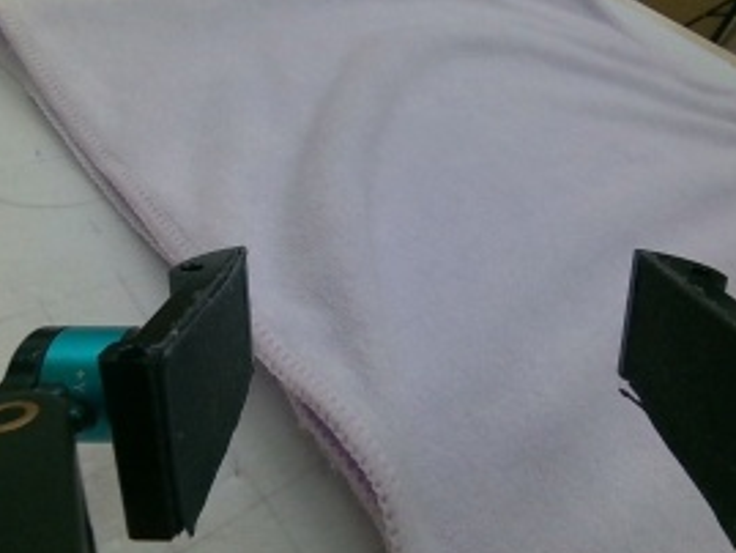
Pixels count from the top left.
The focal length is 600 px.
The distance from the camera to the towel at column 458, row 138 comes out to 25.5 cm.
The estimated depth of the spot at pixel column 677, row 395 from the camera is 8.7 cm.
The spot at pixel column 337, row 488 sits 13.6 cm from the camera.
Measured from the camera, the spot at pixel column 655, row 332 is 9.2 cm away.
